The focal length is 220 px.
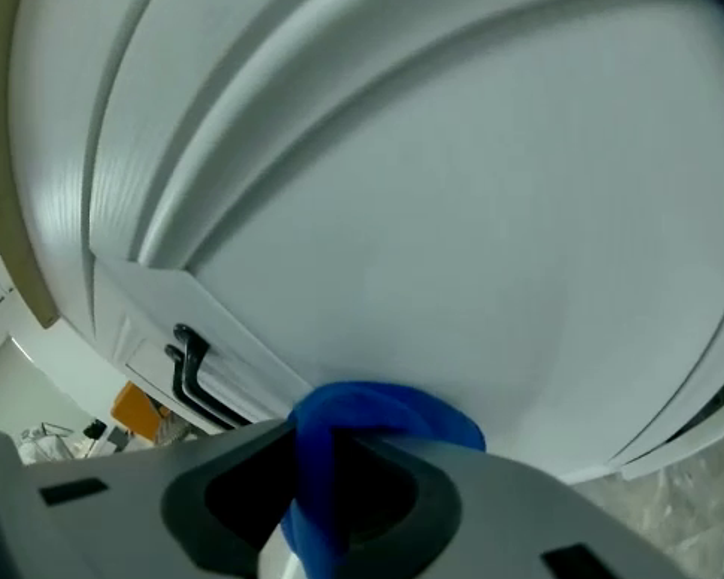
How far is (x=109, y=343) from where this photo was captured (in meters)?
0.154

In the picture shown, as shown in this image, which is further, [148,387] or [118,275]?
[148,387]

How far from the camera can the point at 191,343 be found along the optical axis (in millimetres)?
85

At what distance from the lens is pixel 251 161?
42mm

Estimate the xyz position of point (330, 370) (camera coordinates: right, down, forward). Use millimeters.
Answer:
(-13, 35, 91)

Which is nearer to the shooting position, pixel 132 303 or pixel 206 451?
pixel 206 451

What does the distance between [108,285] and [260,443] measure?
12.5cm

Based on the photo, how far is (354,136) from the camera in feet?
0.126

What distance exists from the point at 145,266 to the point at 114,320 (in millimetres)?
117

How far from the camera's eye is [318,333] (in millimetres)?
76

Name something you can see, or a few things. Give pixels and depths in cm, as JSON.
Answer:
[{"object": "blue cloth", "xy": [362, 418], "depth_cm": 9.4}]

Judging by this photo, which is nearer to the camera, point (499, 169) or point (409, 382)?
point (499, 169)

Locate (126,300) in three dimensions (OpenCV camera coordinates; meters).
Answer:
(-0.133, 0.004, 0.086)

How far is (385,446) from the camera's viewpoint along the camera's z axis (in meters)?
0.072

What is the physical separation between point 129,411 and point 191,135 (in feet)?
6.119

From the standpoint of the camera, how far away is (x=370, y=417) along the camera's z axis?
0.095m

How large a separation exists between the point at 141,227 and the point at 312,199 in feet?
0.211

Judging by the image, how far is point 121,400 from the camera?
2.761 feet
